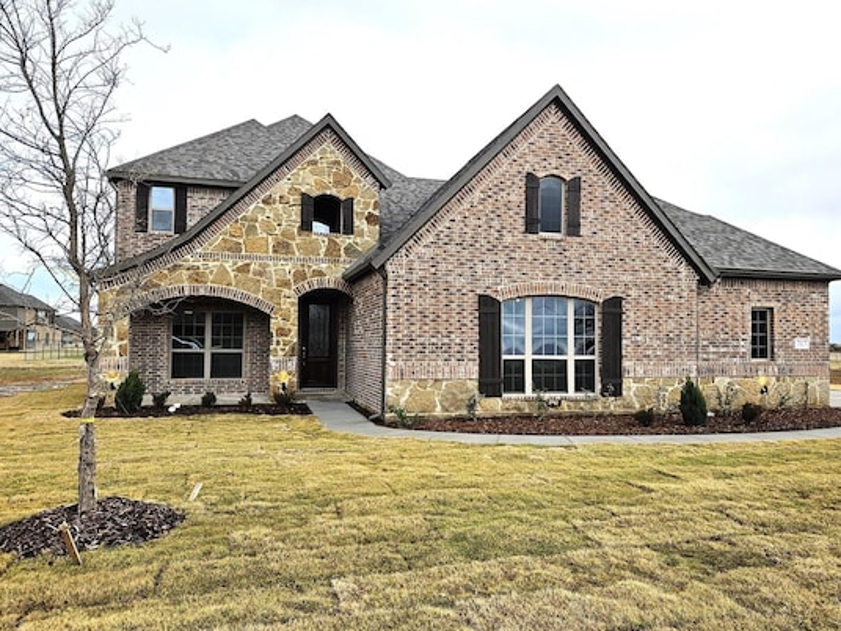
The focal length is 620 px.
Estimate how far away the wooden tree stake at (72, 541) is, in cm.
490.2
